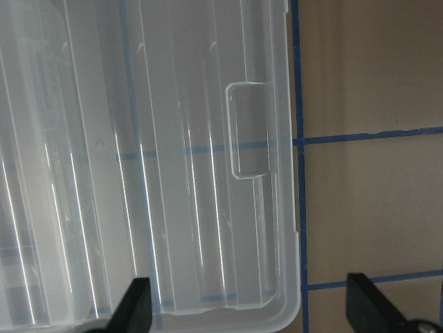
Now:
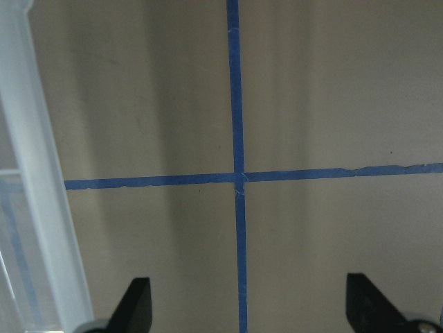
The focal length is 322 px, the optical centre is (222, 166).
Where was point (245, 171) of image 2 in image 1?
[304, 137]
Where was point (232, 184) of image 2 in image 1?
[296, 146]
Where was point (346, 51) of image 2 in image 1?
[363, 58]
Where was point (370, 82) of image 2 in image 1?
[379, 76]
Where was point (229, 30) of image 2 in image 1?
[293, 47]
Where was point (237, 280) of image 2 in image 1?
[299, 219]
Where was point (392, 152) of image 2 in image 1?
[397, 121]
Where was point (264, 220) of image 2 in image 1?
[317, 172]
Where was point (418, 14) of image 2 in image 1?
[403, 35]
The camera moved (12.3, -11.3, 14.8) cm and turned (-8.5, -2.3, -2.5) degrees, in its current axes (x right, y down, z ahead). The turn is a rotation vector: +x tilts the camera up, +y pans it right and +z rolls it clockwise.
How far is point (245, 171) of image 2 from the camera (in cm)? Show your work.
Match in image 1: (304, 137)
Lens distortion: small
Without the rotation = (304, 137) rotated by (8.5, 2.3, 2.5) degrees = (322, 91)
Shift in y = 91 − 171 = -80 px
Pixels from centre = 91 − 166 = -75 px
Depth = (focal length × move down − pixels from centre × move ahead) / shift = (322 × (-11.3) − (-75) × 14.8) / (-80) = (-3638.6 − (-1110)) / (-80) = -2528.6 / (-80) = 31.6 cm
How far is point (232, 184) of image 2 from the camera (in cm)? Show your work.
Match in image 1: (296, 146)
Lens distortion: small
Without the rotation = (296, 146) rotated by (8.5, 2.3, 2.5) degrees = (313, 100)
Shift in y = 100 − 184 = -84 px
Pixels from centre = 100 − 166 = -66 px
Depth = (focal length × move down − pixels from centre × move ahead) / shift = (322 × (-11.3) − (-66) × 14.8) / (-84) = (-3638.6 − (-976.8)) / (-84) = -2661.8 / (-84) = 31.7 cm
